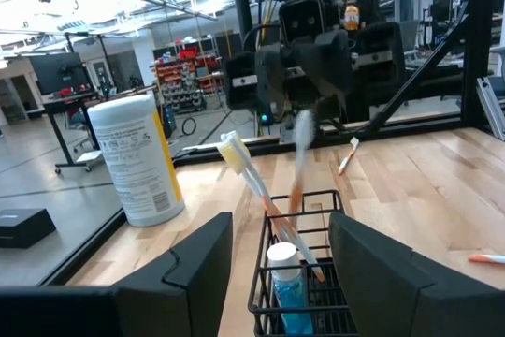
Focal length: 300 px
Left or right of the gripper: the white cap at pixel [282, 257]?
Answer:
Confirmed: right.
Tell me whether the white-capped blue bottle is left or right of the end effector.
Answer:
The white-capped blue bottle? right.
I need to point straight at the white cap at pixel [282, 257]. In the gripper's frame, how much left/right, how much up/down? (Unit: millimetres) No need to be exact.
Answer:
It's 13 mm right and 88 mm down.
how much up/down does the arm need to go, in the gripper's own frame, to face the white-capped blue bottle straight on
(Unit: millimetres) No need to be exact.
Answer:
105 mm down in the wrist view.
